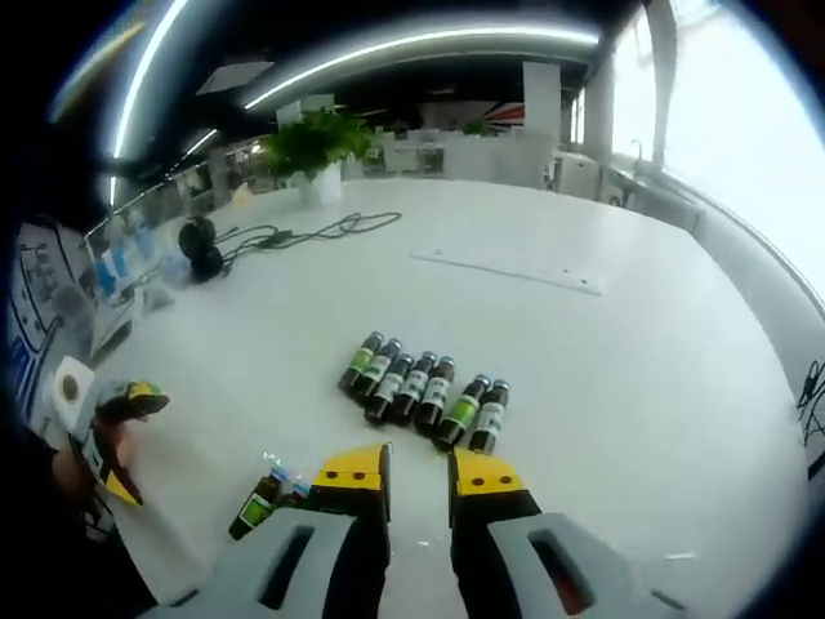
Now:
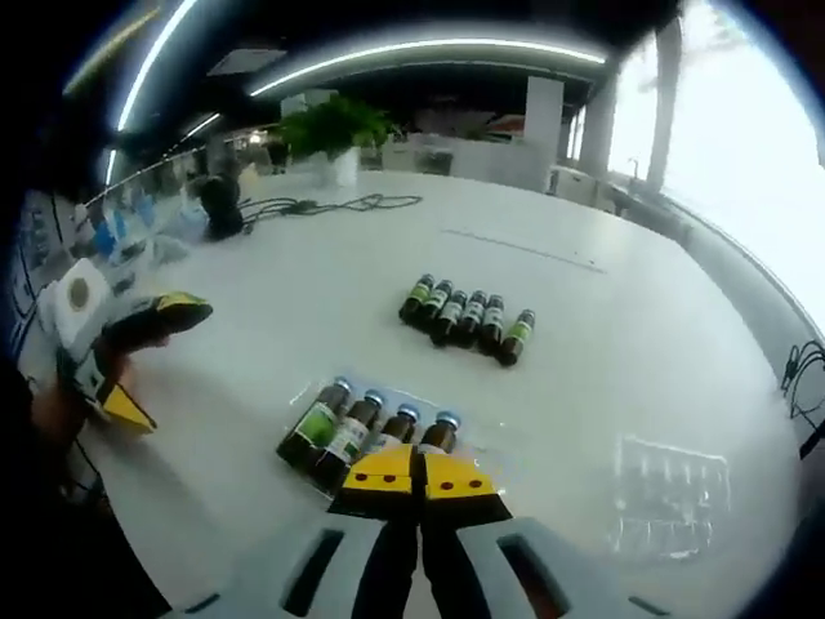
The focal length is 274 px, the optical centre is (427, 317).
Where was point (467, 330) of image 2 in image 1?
[401, 412]
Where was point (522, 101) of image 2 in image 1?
[520, 88]
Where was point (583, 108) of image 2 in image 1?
[582, 91]
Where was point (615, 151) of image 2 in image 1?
[617, 133]
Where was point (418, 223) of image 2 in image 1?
[389, 251]
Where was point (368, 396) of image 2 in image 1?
[294, 490]
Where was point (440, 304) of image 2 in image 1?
[378, 377]
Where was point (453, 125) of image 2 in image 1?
[455, 118]
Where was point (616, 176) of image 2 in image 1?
[621, 158]
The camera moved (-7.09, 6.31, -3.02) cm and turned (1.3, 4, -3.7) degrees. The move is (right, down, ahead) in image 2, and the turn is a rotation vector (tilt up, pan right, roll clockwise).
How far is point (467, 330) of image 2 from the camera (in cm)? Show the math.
Same point in image 1: (401, 412)
Lens distortion: small
Corrected for the turn = (401, 412) rotated by (-1.3, -4, 3.7) degrees = (375, 417)
Parallax in x = 375 − 467 = -92 px
Pixels from centre = 375 − 427 = -52 px
Depth = (focal length × move right − pixels from centre × move ahead) / parallax = (274 × (-7.09) − (-52) × (-3.02)) / (-92) = (-1942.66 − 157.04) / (-92) = -2099.7 / (-92) = 22.8 cm
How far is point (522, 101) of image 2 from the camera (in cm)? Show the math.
Same point in image 1: (520, 88)
Lens distortion: too large to triangulate
Depth ≈ 330.3 cm
